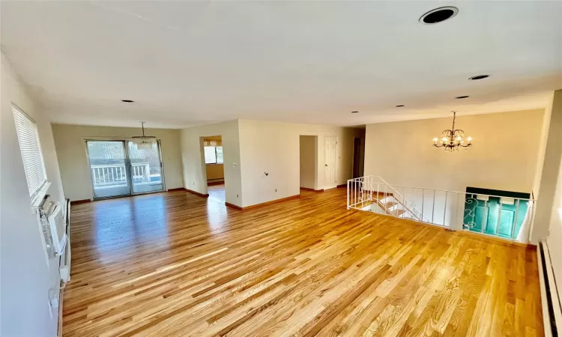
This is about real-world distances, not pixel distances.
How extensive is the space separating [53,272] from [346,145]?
319 inches

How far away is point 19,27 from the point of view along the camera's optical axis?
1.19 meters

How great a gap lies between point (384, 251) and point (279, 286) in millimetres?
1751

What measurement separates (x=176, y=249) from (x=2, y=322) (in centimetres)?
271

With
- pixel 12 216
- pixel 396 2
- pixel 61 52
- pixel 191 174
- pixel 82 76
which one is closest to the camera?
pixel 396 2

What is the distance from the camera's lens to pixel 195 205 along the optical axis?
6133 millimetres

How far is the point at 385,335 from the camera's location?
1867 millimetres

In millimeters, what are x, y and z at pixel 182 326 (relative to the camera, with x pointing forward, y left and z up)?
(2000, 907, -1452)

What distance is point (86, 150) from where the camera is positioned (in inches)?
262

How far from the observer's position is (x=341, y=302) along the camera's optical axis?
226 centimetres

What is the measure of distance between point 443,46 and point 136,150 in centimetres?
862

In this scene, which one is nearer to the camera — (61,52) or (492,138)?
(61,52)

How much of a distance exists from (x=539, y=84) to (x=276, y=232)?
4.09 metres

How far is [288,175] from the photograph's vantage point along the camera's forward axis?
6488mm

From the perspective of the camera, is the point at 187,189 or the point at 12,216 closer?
the point at 12,216

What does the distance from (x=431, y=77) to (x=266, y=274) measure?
2.91m

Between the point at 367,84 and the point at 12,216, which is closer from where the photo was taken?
the point at 12,216

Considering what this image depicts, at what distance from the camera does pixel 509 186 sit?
4.99 m

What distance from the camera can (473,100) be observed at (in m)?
3.49

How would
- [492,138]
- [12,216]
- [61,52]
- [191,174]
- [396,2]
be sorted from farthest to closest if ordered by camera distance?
[191,174], [492,138], [61,52], [12,216], [396,2]

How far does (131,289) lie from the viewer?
2.54 m

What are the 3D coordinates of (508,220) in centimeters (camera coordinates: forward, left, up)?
(571, -597, -137)

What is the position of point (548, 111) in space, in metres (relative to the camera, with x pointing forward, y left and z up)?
(3.61, -4.44, 0.95)
